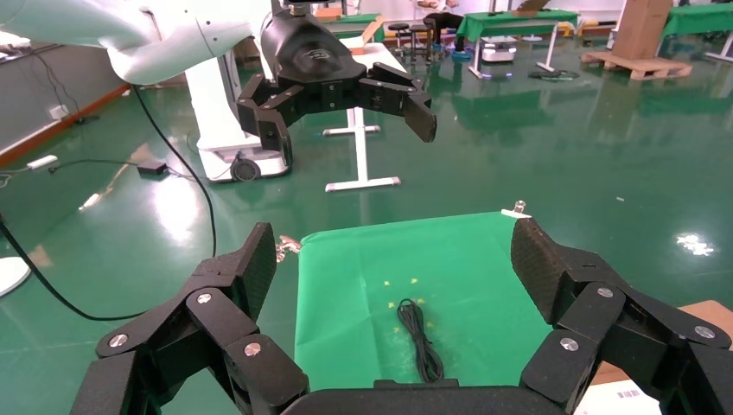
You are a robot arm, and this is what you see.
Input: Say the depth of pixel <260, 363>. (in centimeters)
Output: Seen from the camera, pixel <260, 363> lies at a depth of 7.9 cm.
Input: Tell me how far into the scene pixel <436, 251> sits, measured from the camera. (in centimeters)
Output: The range from the camera to pixel <436, 251> is 92.1 cm.
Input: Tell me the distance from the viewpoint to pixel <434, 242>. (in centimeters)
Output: Pixel <434, 242> appears at a camera distance of 94.9 cm.
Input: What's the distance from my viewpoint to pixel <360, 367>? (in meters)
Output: The camera sees pixel <360, 367> at a depth of 0.651 m.
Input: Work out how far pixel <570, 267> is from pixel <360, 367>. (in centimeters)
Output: The distance separating pixel <570, 267> and pixel <360, 367> is roughly 60.0 cm.
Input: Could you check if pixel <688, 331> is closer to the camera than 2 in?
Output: no
